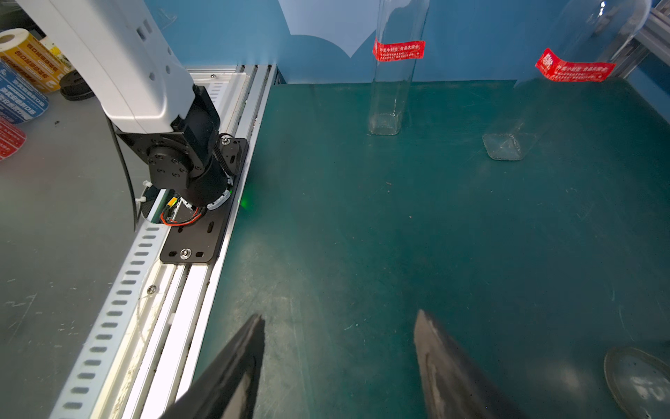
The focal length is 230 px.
gripper line to the red label located at column 559, row 70, vertical (wrist cam): 8.8 cm up.
gripper line to the bottle located at column 399, row 44, vertical (wrist cam): 11.5 cm up.
left or right from the gripper to the red label located at column 559, row 70: Right.
side offset from the gripper to the bottle located at column 399, row 44: 7.6 cm right.
remaining fingertip advance to the red label located at column 559, row 70: 23.1 cm.
the bottle located at column 399, row 44 along-axis offset from the jaw tips: 27.7 cm.
